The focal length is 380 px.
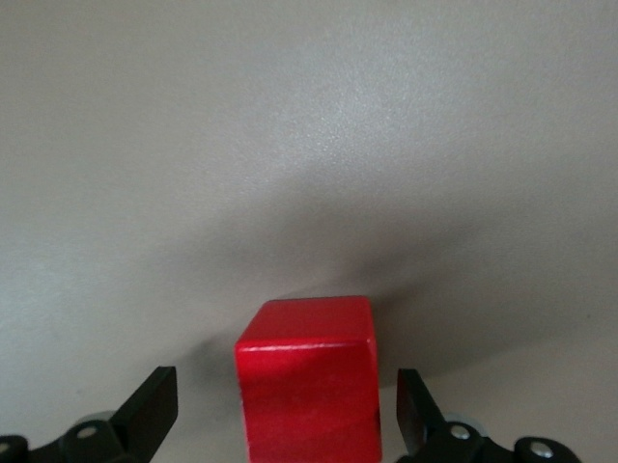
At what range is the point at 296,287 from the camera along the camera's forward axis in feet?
0.56

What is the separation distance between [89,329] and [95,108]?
10.5 cm

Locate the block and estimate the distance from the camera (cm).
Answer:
[309, 377], 12.5 cm

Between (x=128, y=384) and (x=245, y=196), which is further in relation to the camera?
(x=128, y=384)

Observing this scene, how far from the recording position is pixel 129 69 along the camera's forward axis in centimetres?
16.1

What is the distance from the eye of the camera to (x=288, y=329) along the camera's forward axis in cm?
13.4

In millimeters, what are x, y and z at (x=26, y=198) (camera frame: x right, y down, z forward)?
(-135, -18, 175)

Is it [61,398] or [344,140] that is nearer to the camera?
[344,140]

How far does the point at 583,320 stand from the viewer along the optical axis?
0.16 m

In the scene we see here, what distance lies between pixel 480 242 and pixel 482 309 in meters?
0.03

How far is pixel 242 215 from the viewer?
167 mm

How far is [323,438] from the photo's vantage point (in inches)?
5.04

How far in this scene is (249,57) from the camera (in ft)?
0.51

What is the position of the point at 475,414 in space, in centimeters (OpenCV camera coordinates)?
(7.6, 8.3, 17.2)

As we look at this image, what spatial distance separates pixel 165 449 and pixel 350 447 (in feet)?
0.37

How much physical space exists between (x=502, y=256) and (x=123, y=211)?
170 mm

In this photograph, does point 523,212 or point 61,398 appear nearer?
point 523,212

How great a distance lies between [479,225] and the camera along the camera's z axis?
0.16m
